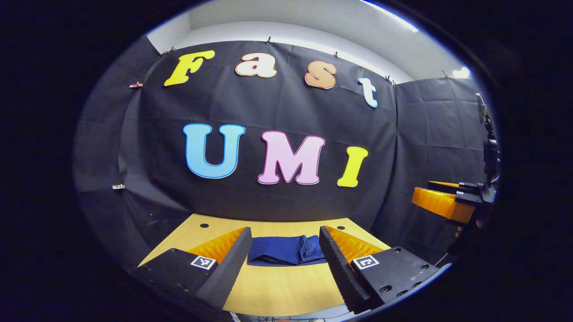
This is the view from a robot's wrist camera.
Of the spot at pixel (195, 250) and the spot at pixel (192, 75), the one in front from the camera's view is the spot at pixel (195, 250).
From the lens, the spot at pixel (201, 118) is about 68.1 cm away.
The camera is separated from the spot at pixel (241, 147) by 74.9 cm.
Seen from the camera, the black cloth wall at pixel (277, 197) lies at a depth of 81.2 cm.
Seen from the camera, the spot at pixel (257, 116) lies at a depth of 73.9 cm.
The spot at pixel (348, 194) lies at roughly 88.6 cm from the camera.
